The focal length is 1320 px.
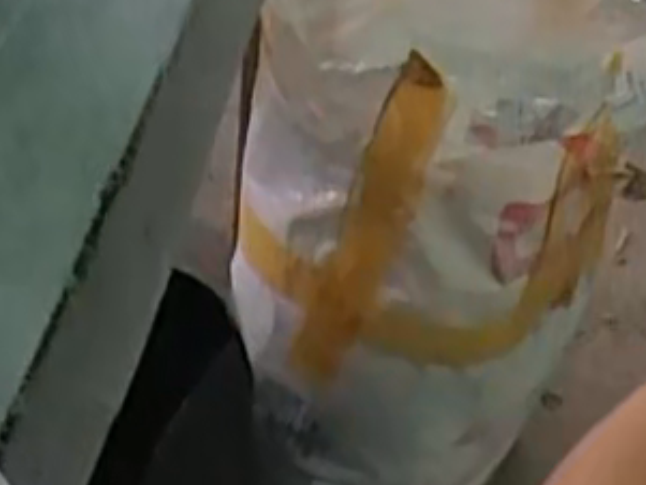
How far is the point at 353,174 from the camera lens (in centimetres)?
105.4

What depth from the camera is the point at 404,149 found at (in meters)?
1.01

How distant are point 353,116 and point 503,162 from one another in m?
0.14

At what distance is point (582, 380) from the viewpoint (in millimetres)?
1559

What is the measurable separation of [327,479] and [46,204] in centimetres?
81.5

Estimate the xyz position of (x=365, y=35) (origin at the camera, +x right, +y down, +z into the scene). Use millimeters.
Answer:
(40, -191, 1219)

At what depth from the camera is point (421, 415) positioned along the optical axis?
1.18 m

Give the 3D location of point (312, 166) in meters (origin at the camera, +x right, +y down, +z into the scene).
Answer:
(-0.008, -0.063, 1.103)

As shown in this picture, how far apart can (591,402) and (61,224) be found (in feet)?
3.93

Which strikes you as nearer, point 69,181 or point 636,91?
point 69,181

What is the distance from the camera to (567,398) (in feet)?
5.02

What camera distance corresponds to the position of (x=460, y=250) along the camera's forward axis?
105.6cm

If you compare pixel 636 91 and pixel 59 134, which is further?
pixel 636 91

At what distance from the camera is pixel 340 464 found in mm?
1217

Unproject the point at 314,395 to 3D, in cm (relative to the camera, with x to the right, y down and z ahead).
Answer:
(-0.7, 13.8, 119.7)

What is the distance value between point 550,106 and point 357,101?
17.1cm

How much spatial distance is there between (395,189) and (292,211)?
0.12 m

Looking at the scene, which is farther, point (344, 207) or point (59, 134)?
point (344, 207)

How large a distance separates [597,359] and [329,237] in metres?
0.60

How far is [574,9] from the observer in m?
1.25

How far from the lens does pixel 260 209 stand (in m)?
1.15
